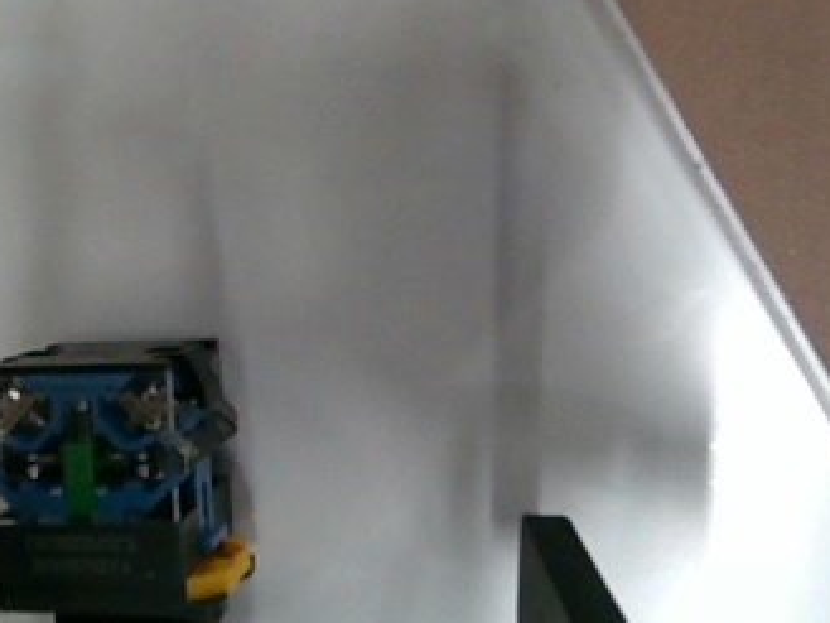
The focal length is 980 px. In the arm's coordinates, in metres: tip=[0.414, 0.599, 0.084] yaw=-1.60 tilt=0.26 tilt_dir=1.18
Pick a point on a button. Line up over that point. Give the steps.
Button: pixel (99, 546)
Going straight down, the gripper lands at: (242, 538)
Gap right in the picture ≈ -0.017 m
Gap up in the picture ≈ 0.005 m
Picture right, in the arm's axes = (cos(yaw), sin(yaw)) = (cos(-1.60), sin(-1.60)) = (-0.029, -1.000)
Picture up, in the arm's axes = (-sin(yaw), cos(yaw)) = (1.000, -0.029)
Move = gap right × picture right + gap up × picture up = -0.017 × (-0.029, -1.000) + 0.005 × (1.000, -0.029) = (0.005, 0.017) m
New position = tip + move = (0.414, 0.599) + (0.005, 0.017) = (0.419, 0.616) m
Length of the move = √(0.005² + 0.017²) = 0.018 m
Already lined up (within 0.02 m)? 0.018 < 0.02, so yes
